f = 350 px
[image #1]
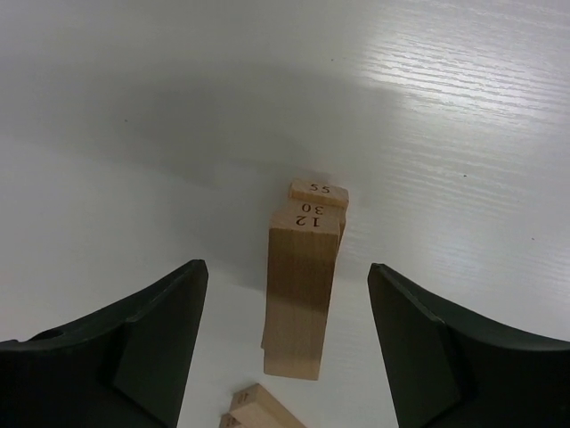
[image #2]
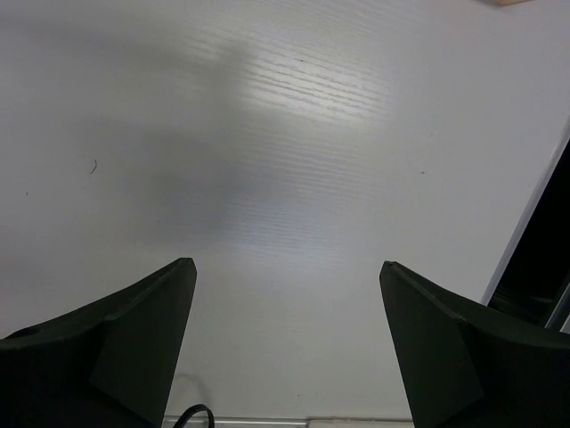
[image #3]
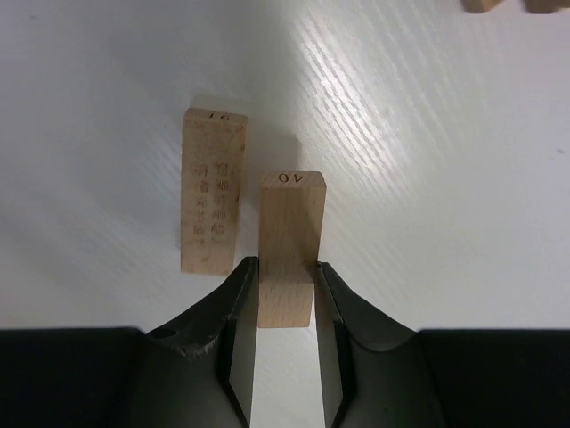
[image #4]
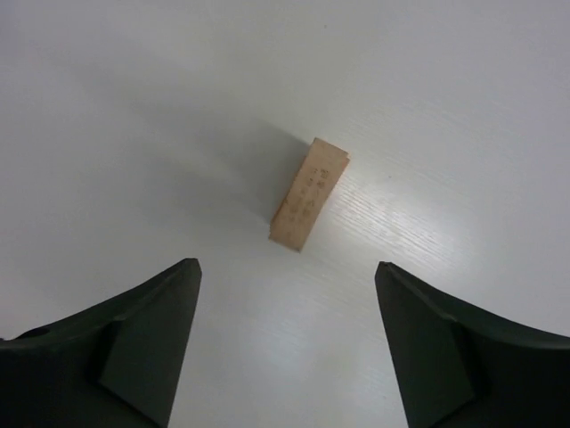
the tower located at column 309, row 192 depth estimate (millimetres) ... 269
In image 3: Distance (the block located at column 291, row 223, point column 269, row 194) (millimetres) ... 14
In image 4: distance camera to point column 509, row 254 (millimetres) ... 345
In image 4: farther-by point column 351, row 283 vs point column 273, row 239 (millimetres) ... 75
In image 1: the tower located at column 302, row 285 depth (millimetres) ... 133
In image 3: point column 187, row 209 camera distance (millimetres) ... 150
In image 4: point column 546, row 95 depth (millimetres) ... 327
